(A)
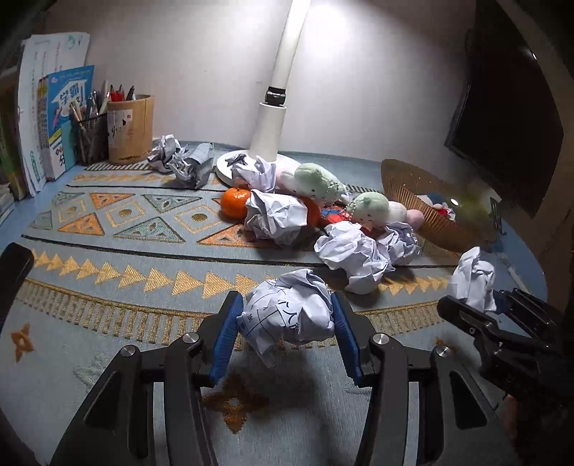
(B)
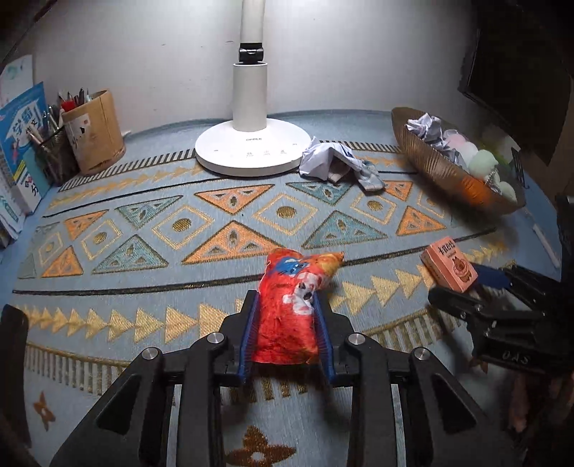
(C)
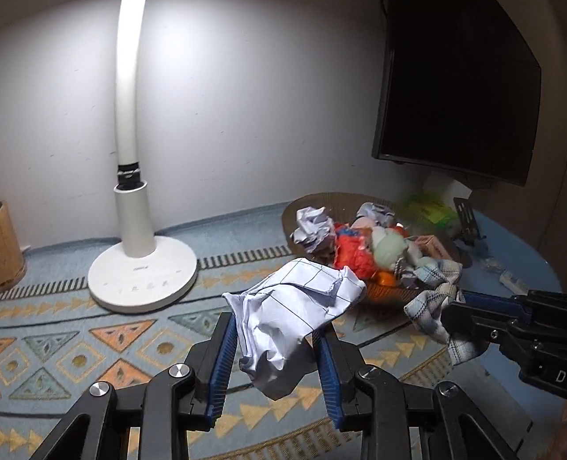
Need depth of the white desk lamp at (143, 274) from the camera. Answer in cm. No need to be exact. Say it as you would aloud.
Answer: thirty-one centimetres
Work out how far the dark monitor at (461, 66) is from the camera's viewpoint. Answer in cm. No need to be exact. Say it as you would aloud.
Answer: thirty-eight centimetres
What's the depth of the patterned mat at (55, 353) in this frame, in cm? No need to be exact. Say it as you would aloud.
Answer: nineteen centimetres
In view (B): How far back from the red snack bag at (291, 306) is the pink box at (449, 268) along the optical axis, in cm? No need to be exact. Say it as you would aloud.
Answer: five centimetres
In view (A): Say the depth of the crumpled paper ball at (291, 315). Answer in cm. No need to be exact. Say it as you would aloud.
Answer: ten centimetres
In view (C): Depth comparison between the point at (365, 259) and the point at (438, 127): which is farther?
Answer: the point at (438, 127)
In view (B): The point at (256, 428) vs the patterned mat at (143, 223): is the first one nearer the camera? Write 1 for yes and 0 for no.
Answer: 1
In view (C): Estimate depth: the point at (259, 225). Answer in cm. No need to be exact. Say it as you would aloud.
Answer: forty-eight centimetres
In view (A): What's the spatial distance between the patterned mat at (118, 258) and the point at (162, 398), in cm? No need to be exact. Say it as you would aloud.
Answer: fourteen centimetres
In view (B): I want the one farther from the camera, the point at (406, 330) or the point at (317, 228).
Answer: the point at (317, 228)
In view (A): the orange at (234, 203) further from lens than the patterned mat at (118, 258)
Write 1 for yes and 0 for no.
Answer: 1
